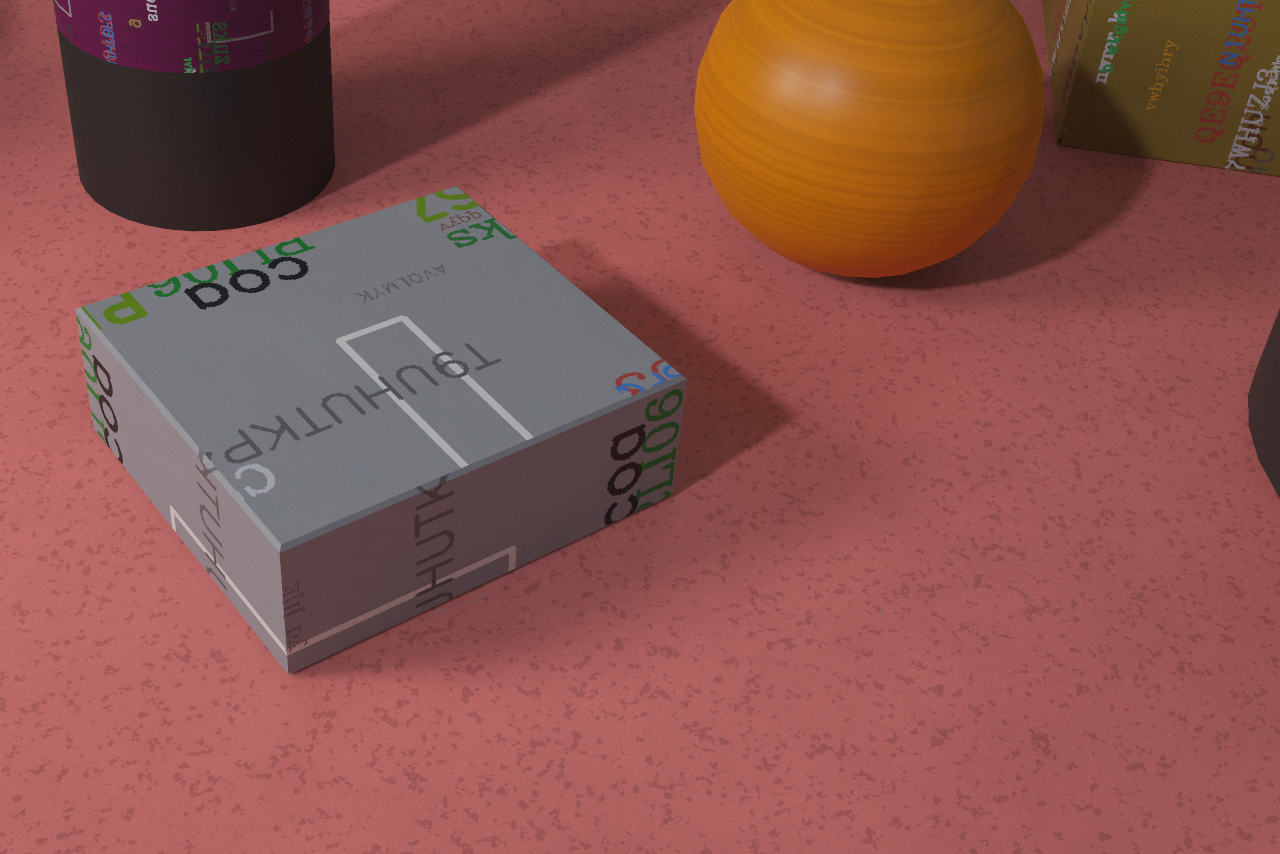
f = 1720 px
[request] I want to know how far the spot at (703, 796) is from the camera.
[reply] roughly 27.8 centimeters
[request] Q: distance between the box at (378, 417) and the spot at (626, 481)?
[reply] roughly 5.0 centimeters
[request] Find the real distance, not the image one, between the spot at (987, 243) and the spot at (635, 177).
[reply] roughly 8.7 centimeters
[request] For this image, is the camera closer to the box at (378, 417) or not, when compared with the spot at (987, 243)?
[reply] yes
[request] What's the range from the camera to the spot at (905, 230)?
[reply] roughly 36.2 centimeters
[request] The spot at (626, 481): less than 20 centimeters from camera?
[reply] no
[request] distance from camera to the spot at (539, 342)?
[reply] roughly 31.8 centimeters
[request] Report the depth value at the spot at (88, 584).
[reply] roughly 30.3 centimeters
